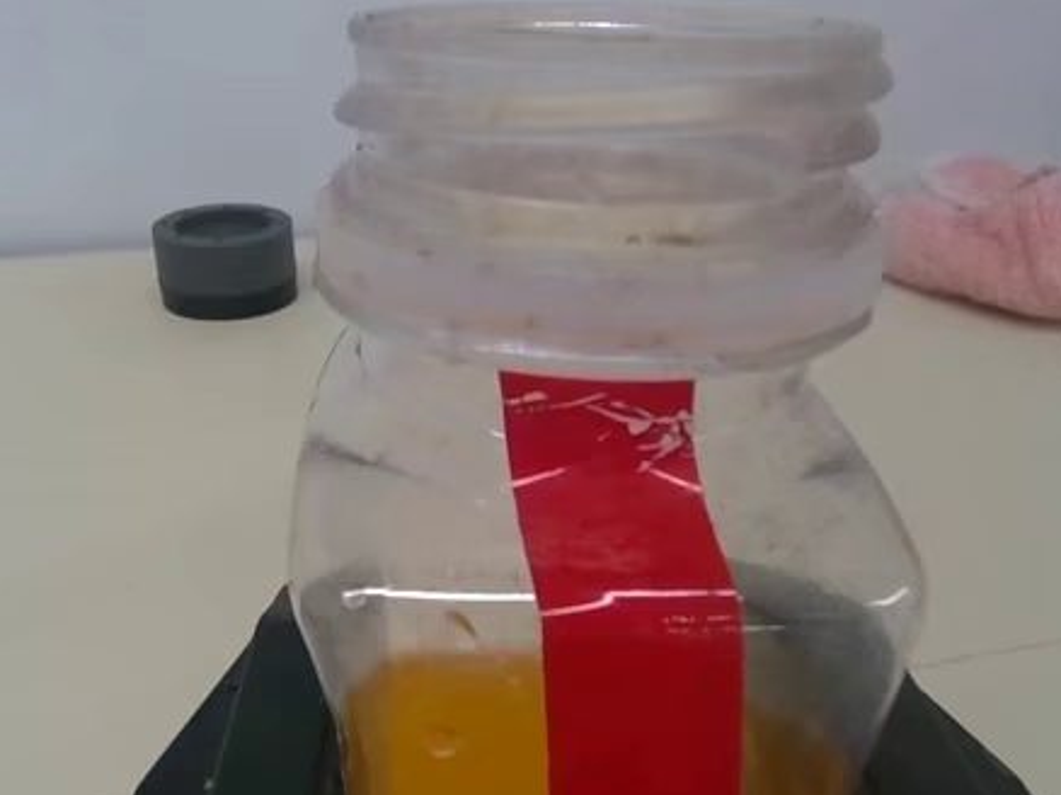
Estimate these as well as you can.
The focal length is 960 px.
camera-to-red stripe label distance = 2.4 inches.
width of the cap in scene = 2.3 inches.
measured depth of the cap = 16.2 inches.
